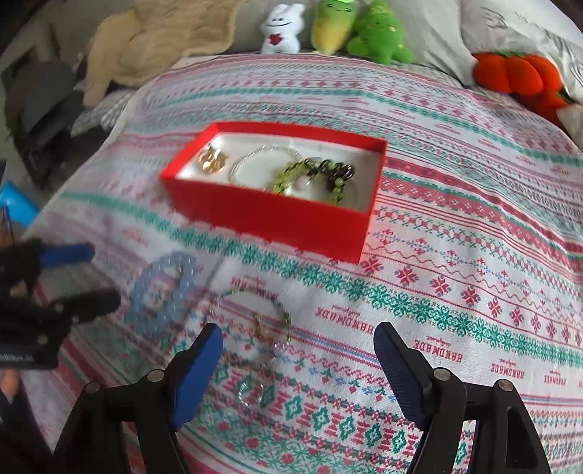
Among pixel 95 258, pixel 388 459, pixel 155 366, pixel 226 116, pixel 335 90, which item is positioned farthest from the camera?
pixel 335 90

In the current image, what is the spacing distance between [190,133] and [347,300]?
1.025 feet

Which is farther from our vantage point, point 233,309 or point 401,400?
point 233,309

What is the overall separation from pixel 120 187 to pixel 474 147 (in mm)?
477

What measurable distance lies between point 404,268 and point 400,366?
10.9 centimetres

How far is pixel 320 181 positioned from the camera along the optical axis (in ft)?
0.594

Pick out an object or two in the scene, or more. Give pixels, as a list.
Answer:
- bangle (258, 320)

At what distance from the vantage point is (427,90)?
31.1 centimetres

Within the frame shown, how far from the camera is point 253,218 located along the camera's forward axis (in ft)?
0.603

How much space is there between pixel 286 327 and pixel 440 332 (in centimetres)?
11.0

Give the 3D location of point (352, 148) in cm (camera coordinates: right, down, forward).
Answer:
(5.3, -7.9, 20.0)

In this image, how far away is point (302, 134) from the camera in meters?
0.212

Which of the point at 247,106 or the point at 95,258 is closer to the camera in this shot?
the point at 95,258

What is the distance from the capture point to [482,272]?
0.155m

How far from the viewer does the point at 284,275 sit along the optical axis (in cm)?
18.0

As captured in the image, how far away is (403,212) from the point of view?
0.205 metres

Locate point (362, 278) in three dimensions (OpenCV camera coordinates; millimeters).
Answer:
(52, 30, 171)

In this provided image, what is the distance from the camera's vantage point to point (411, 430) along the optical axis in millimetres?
102
